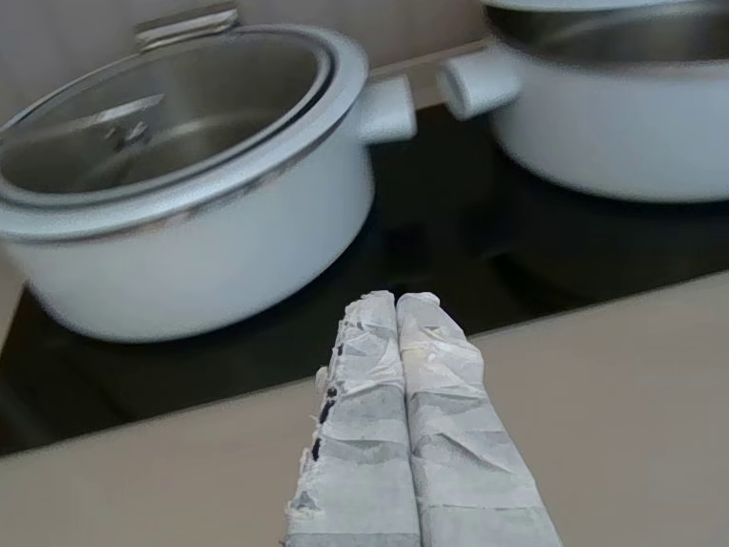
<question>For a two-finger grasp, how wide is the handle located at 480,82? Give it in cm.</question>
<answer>6.3 cm wide.</answer>
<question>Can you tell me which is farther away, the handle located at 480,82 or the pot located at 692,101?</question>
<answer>The handle, I'd say.</answer>
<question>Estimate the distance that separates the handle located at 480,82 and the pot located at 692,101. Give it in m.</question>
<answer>0.153 m or so.</answer>
